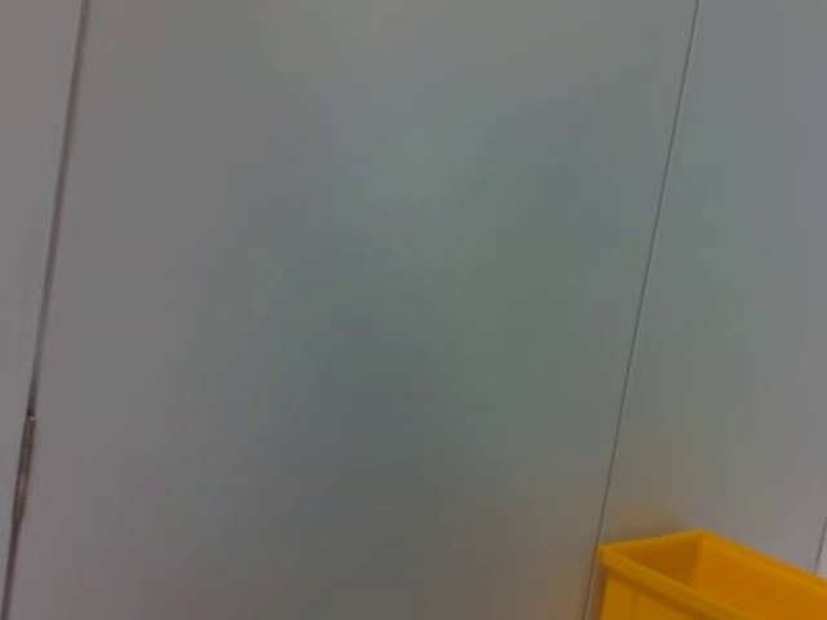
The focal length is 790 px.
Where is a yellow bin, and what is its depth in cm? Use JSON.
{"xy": [641, 584], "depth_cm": 54.2}
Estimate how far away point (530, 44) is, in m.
0.466
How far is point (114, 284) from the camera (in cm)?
34.5
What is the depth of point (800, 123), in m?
0.671
